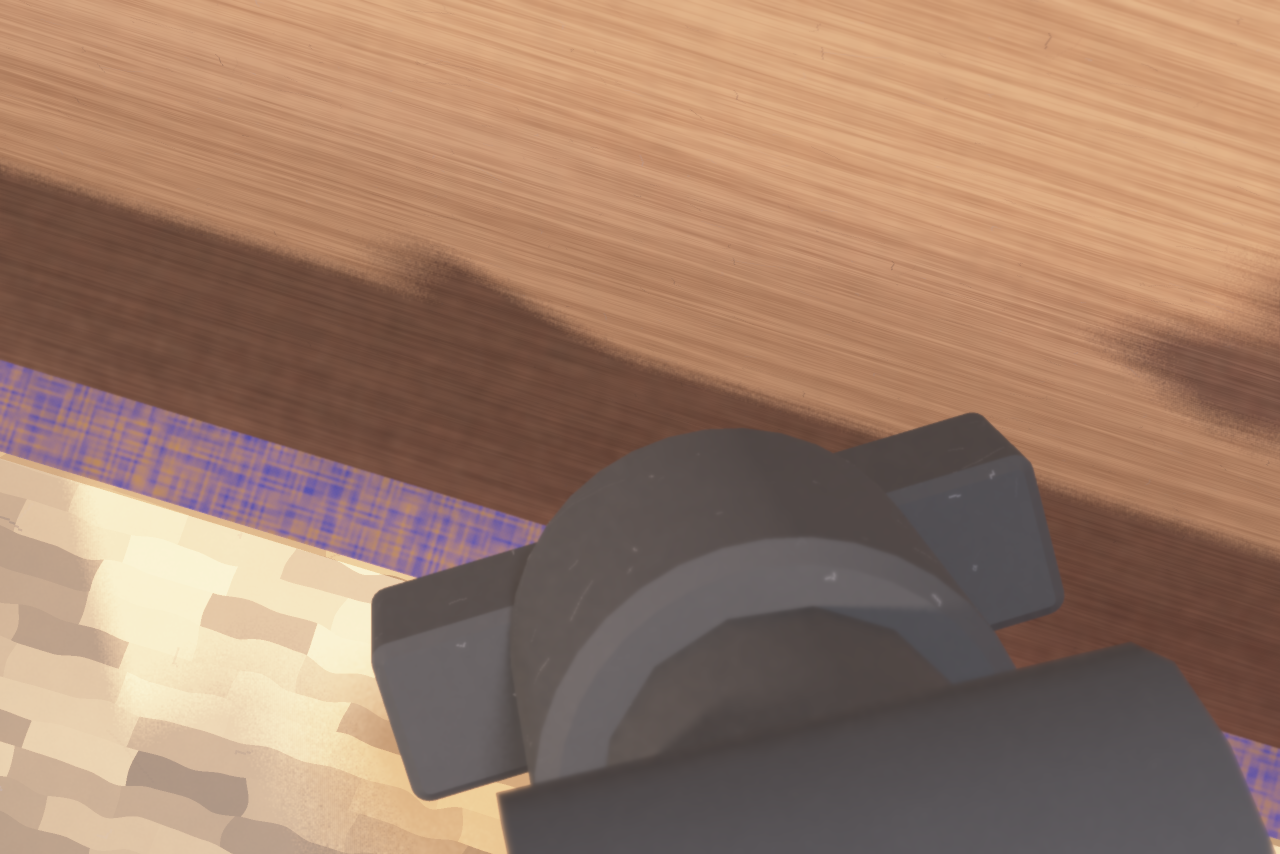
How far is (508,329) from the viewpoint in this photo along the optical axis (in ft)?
3.09

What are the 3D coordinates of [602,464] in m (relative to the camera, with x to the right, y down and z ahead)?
(-0.017, 0.017, 1.169)

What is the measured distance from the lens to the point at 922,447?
0.44 m

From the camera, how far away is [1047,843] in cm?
25.8

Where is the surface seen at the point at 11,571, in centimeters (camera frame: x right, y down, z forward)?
(-16.6, 3.8, 67.0)

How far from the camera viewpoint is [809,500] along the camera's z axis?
1.204ft

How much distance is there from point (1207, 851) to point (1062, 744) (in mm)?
19

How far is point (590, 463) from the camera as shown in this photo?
1.18 meters

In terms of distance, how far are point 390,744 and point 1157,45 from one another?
0.28 m

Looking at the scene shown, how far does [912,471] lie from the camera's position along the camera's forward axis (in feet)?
1.40

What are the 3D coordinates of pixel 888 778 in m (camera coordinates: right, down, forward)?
(0.026, 0.037, 0.266)

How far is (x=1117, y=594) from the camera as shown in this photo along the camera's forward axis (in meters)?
1.10

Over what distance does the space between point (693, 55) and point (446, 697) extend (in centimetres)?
21.9

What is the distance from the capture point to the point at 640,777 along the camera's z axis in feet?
0.91

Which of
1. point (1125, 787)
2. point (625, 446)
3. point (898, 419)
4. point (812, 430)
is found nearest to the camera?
point (1125, 787)

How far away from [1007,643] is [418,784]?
95.0 centimetres

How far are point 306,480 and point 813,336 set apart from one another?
65.2 centimetres

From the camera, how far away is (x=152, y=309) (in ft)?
3.68

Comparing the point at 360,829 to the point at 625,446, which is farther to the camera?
the point at 625,446

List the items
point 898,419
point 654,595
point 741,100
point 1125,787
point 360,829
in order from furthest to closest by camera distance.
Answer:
point 898,419
point 360,829
point 741,100
point 654,595
point 1125,787

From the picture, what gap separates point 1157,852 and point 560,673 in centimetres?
11.3

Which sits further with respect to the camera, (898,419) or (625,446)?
(625,446)

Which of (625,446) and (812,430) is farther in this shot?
(625,446)
